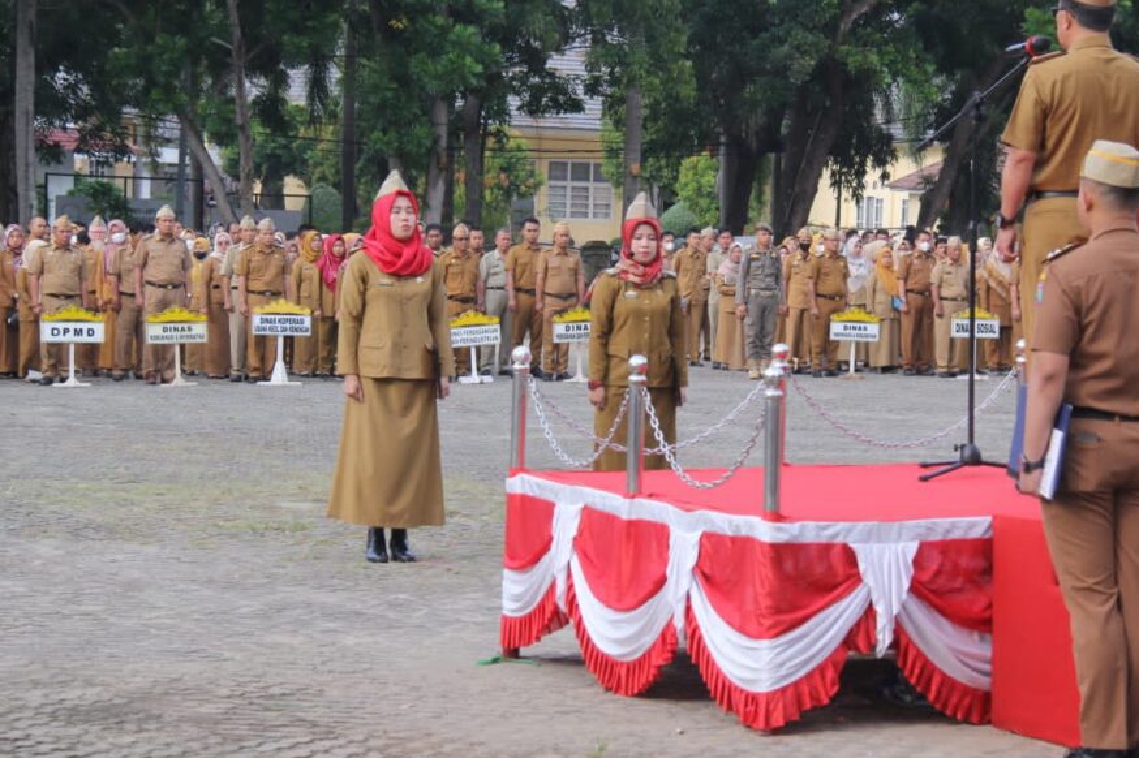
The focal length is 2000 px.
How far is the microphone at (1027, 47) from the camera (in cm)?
836.7
